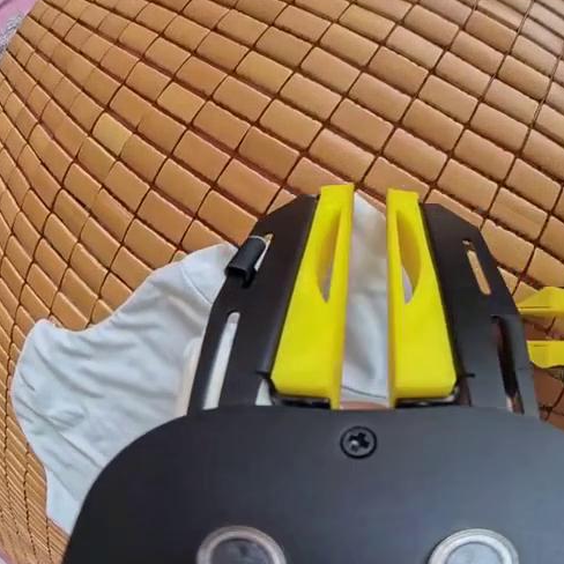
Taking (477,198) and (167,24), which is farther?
(167,24)

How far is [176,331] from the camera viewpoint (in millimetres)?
216

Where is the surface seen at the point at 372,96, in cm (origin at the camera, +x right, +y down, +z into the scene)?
(5.3, -11.5, 17.4)

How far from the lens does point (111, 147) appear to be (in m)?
0.220

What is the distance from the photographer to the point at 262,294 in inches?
3.38

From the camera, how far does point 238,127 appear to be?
19.6 cm

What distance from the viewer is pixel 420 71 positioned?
0.165 m

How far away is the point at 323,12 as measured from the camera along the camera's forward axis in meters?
0.174

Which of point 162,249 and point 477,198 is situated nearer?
point 477,198

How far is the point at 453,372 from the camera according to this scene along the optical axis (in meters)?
0.064

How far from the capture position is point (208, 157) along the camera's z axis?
20.2 cm

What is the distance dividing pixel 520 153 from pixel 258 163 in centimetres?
17.2

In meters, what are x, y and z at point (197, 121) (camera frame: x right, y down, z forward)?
(-0.062, -0.102, 0.202)

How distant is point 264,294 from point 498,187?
0.549 feet

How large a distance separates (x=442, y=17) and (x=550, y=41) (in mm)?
92

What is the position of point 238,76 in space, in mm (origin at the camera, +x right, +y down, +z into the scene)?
(-37, -135, 194)

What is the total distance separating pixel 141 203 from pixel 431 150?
0.197 meters

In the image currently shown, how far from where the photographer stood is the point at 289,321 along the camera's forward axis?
0.263 ft

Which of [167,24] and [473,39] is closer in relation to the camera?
[473,39]

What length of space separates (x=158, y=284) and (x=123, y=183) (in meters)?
0.078

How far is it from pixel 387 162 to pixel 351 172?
2.3cm
